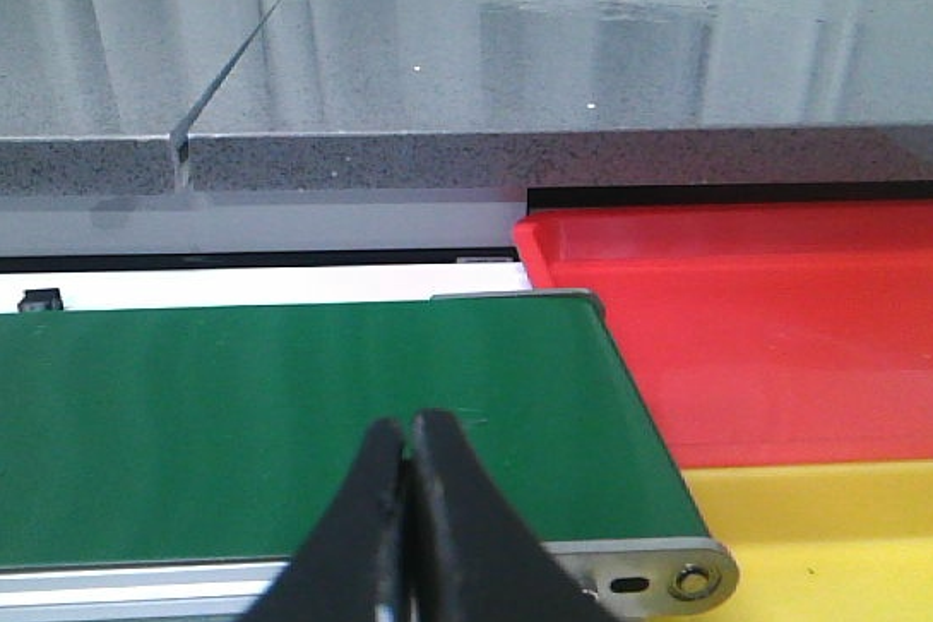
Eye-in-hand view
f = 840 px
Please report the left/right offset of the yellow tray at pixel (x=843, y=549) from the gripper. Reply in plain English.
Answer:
For the yellow tray at pixel (x=843, y=549): 17.0 cm right.
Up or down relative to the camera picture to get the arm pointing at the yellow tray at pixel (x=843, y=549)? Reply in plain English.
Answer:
That's a move down.
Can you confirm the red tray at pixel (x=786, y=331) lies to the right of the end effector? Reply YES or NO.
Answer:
YES
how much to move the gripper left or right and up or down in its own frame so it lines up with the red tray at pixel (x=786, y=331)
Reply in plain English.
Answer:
The sideways and vertical offset from the gripper's axis to the red tray at pixel (x=786, y=331) is 21.3 cm right and 14.2 cm down.
